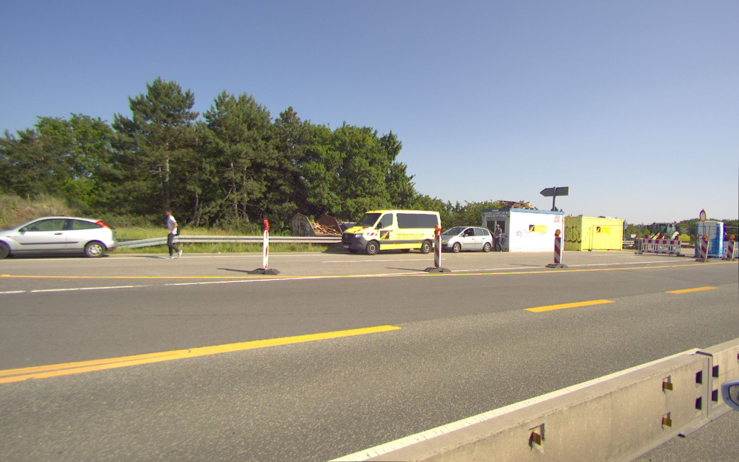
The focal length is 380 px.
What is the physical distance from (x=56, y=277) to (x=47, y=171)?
34.3 meters

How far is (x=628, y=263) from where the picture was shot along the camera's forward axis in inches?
660

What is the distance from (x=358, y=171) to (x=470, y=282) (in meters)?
21.8

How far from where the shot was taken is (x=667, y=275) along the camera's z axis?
13.4 metres

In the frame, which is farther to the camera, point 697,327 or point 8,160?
point 8,160

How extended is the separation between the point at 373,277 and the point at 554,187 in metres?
30.8

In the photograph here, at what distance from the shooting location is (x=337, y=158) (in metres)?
30.7

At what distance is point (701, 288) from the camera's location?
10882 mm

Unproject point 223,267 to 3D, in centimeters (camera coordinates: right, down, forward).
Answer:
(-439, 96, 1112)

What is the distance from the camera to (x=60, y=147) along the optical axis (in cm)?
3511

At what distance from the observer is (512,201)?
25524 millimetres

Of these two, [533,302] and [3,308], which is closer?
[3,308]

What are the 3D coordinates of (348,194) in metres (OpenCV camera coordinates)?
(-1.87, -2.93, 29.50)

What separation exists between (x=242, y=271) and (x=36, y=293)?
4.43 meters

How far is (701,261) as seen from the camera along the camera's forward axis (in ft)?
64.3

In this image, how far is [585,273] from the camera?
13.1 meters

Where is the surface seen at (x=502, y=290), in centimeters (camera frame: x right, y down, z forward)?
(323, 134, 939)

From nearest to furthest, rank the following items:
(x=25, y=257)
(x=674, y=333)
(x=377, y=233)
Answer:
(x=674, y=333), (x=25, y=257), (x=377, y=233)

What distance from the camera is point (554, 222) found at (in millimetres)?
27848

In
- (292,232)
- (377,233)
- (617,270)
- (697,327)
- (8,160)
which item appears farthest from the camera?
(8,160)

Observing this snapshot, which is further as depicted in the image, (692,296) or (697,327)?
(692,296)

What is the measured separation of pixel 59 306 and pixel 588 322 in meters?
8.74

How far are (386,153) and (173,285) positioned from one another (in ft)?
91.8
